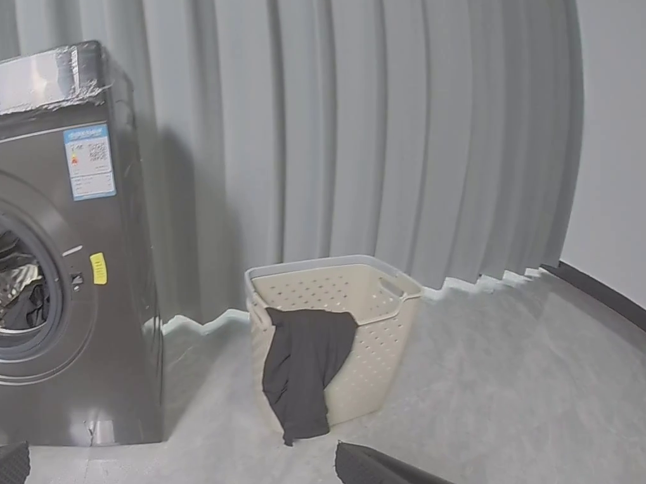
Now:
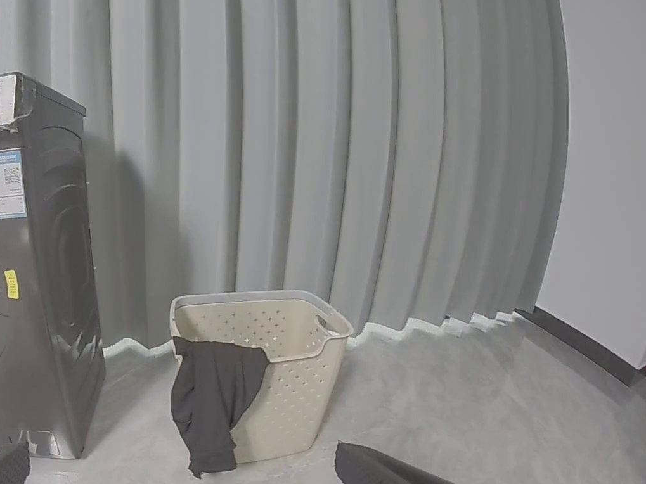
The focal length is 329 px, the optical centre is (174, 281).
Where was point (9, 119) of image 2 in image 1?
[93, 90]
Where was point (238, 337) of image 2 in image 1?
[313, 304]
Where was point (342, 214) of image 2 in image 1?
[382, 179]
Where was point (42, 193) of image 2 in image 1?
[122, 169]
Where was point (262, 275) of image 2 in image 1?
[312, 244]
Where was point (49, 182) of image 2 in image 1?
[124, 158]
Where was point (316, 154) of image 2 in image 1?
[356, 121]
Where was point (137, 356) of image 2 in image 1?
[191, 334]
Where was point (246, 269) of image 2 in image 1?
[294, 239]
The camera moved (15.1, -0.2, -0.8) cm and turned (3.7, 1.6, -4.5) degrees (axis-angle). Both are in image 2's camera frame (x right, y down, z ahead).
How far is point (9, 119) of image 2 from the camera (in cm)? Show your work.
Match in image 1: (93, 90)
Lens distortion: too large to triangulate
Depth by eye: about 45.2 cm
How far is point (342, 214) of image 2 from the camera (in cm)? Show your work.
Match in image 1: (382, 179)
Lens distortion: too large to triangulate
Depth by eye: about 111.6 cm
